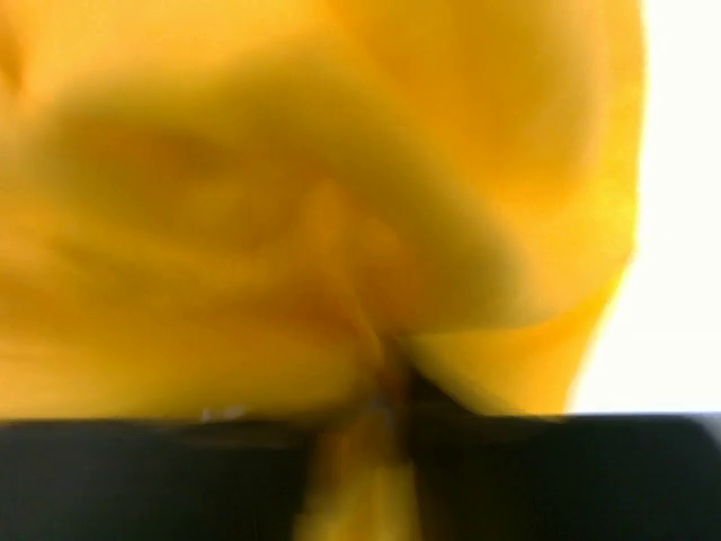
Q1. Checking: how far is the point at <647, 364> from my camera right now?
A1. The point at <647, 364> sits about 146 millimeters away.

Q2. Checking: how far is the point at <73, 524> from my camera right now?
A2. The point at <73, 524> sits about 32 millimeters away.

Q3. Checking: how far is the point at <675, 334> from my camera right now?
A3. The point at <675, 334> sits about 139 millimeters away.

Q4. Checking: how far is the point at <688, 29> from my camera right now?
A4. The point at <688, 29> sits about 123 millimeters away.

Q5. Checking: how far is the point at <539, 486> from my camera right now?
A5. The point at <539, 486> sits about 47 millimeters away.

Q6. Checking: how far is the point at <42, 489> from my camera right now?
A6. The point at <42, 489> sits about 31 millimeters away.

